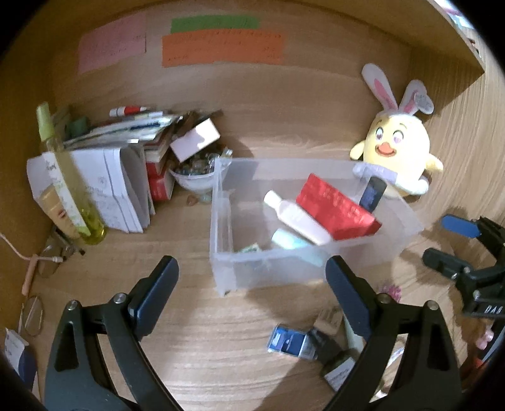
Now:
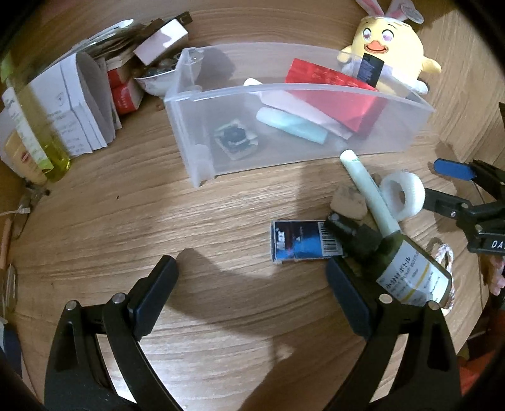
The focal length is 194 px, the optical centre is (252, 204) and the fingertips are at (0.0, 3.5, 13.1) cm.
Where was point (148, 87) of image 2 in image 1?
[181, 182]
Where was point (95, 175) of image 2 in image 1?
[132, 258]
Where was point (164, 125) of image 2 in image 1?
[194, 224]
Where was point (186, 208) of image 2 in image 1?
[214, 311]
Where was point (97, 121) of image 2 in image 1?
[136, 212]
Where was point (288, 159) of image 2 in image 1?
[292, 280]
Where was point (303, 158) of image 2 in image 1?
[304, 280]
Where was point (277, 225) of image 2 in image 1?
[278, 328]
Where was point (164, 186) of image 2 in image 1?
[195, 289]
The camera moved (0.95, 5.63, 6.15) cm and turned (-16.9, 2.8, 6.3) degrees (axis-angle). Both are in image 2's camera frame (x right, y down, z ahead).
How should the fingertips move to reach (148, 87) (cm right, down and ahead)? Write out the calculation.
Match in image 1: (181, 182)
Lens distortion: too large to triangulate
Depth by eye ≈ 20.1 cm
Right of the camera ≈ -14.1 cm
Down from the camera ≈ -16.0 cm
Offset = (right, down, depth) − fingertips = (-14.1, -16.0, 20.1) − (0.0, 3.5, 13.1) = (-14.1, -19.5, 7.0) cm
Between the fingers? no
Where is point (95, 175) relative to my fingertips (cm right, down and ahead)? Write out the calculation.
Match in image 1: (132, 258)
Lens distortion: too large to triangulate
Depth by eye ≈ 16.1 cm
Right of the camera ≈ -17.4 cm
Down from the camera ≈ -3.1 cm
Offset = (right, down, depth) − fingertips = (-17.4, -3.1, 16.1) − (0.0, 3.5, 13.1) = (-17.4, -6.6, 3.0) cm
Between the fingers? no
